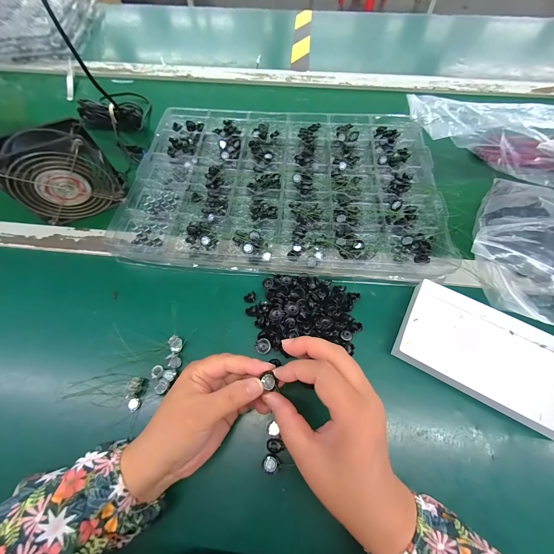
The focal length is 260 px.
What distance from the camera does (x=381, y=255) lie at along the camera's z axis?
35.3 centimetres

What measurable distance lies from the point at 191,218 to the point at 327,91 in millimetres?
438

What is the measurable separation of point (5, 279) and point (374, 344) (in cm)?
50.8

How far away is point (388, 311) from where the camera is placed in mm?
330

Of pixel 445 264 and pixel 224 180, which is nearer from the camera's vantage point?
pixel 445 264

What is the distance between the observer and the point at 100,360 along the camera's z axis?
0.31m

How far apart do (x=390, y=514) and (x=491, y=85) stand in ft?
2.49

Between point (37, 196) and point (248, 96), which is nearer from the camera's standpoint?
point (37, 196)

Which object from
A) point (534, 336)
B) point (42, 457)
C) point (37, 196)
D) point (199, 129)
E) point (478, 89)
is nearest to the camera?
point (42, 457)

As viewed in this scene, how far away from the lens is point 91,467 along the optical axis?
0.21 meters

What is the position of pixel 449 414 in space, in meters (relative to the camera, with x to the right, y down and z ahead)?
(0.183, 0.146, 0.281)

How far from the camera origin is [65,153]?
1.083 feet

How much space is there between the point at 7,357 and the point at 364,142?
586mm

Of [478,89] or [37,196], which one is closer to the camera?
[37,196]

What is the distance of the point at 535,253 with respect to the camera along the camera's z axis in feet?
0.80

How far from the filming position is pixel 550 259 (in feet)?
0.78

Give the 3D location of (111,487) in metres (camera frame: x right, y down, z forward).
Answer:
(-0.125, 0.158, 0.198)

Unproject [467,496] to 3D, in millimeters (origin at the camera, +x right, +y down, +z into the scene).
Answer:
(181, 209, 251)

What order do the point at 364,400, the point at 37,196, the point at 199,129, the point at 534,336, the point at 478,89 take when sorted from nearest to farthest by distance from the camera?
the point at 364,400 → the point at 534,336 → the point at 37,196 → the point at 199,129 → the point at 478,89

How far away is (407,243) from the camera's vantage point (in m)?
0.35

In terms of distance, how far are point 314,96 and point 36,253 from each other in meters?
0.58

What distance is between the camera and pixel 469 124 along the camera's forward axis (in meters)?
0.50

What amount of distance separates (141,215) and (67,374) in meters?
0.22
